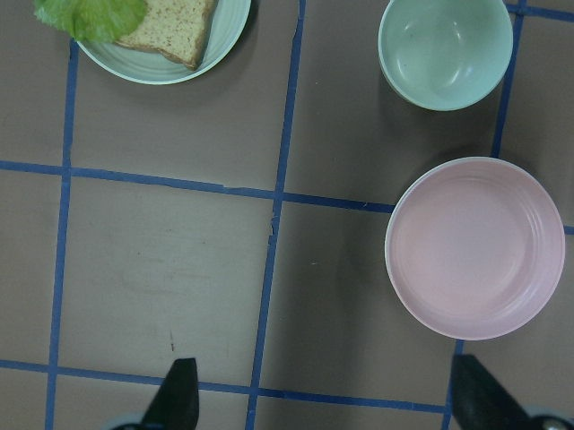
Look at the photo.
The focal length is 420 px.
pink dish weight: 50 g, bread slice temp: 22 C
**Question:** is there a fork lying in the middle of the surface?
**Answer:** No, no fork there.

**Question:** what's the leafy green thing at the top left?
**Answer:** It looks like a piece of lettuce.

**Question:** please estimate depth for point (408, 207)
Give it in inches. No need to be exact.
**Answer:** approximately 19 inches

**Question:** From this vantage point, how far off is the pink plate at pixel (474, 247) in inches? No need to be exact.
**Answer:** approximately 19 inches

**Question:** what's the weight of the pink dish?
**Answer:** The pink dish weighs 50 g.

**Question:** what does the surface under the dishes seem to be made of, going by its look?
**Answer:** Tiles with blue grid lines

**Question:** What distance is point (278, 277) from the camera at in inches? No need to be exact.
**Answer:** approximately 20 inches

